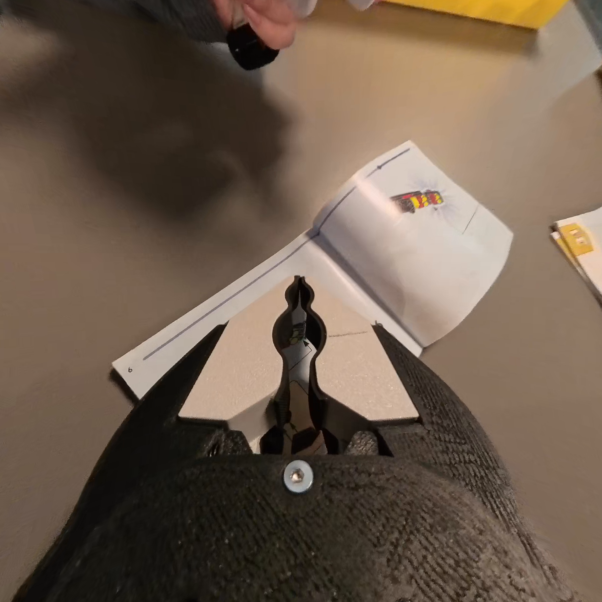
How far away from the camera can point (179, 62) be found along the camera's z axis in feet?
0.638

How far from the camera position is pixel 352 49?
0.231 meters

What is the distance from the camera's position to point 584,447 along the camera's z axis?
15.2cm

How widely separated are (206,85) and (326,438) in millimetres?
257

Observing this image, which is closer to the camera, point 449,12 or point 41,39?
point 41,39

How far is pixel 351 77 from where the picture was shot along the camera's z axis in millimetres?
219

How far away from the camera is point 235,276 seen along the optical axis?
152 mm

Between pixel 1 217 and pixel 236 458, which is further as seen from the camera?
pixel 1 217

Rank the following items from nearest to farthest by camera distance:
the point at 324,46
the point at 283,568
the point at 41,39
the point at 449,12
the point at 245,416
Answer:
the point at 283,568 → the point at 245,416 → the point at 41,39 → the point at 324,46 → the point at 449,12

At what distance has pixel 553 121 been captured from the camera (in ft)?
0.801

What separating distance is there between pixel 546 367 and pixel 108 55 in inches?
14.77

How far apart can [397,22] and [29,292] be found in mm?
383

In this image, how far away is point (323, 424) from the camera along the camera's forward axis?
0.076 m

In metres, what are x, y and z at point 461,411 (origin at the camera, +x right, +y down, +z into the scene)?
(0.042, 0.029, 0.066)

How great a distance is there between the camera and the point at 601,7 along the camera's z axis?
33.3 centimetres

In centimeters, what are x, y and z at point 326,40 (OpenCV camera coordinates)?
(2.3, -23.4, 22.8)

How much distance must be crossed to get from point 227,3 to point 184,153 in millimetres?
87

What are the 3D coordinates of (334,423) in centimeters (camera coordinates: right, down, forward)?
(1.0, 3.5, 7.1)

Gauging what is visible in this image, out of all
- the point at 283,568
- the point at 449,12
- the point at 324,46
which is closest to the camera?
the point at 283,568

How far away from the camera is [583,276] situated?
7.55 inches

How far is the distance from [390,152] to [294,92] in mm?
91

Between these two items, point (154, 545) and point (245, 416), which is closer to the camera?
point (154, 545)

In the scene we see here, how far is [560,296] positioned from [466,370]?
10.1 centimetres
